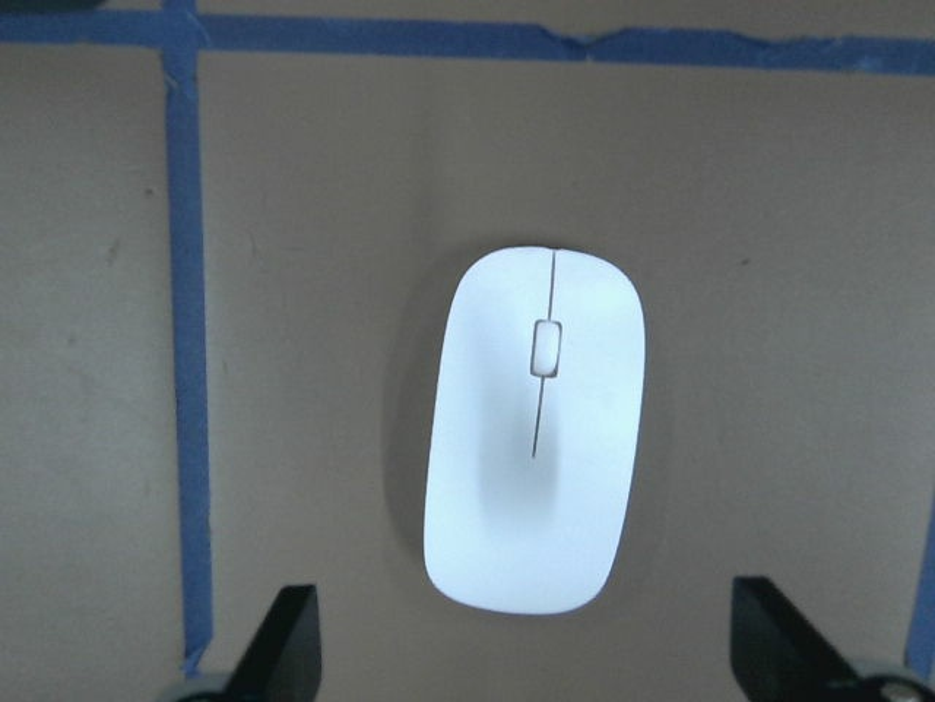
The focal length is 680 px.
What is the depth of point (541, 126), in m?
0.20
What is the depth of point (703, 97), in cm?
19.4
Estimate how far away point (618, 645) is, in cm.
22.6
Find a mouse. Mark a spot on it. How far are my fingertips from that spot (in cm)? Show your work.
Where the fingertips would meet: at (520, 595), depth ≈ 16.0 cm
Mouse: at (544, 347), depth ≈ 18.9 cm
Forward = object depth − fingertip depth = 18.9 − 16.0 = 2.9 cm
Right of the fingertips ≈ 0.9 cm
Down from the fingertips ≈ -5.9 cm
Total distance = √(forward² + right² + down²) = √(2.9² + 0.9² + (-5.9)²) = 6.6 cm
